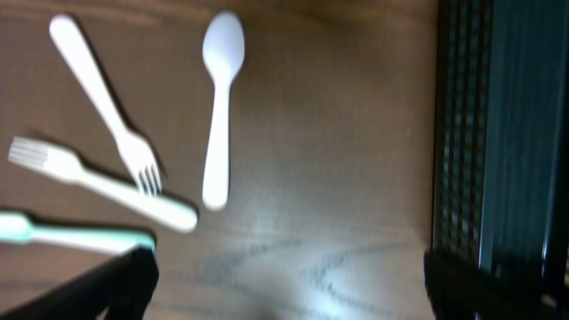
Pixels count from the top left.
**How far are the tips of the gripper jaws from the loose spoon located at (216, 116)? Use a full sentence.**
Distance from the claw tips to the loose spoon located at (216, 116) is estimated at 173 mm.

